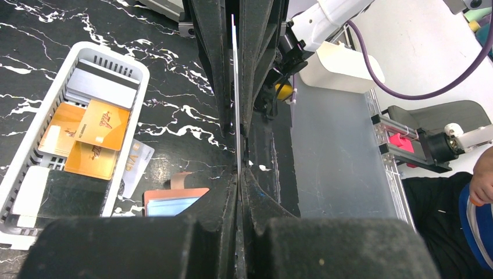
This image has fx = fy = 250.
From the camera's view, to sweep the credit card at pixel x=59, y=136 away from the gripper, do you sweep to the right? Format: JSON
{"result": "no"}
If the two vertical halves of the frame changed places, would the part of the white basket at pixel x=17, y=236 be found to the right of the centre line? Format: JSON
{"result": "yes"}
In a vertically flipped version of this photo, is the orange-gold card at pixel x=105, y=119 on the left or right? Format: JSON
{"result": "left"}
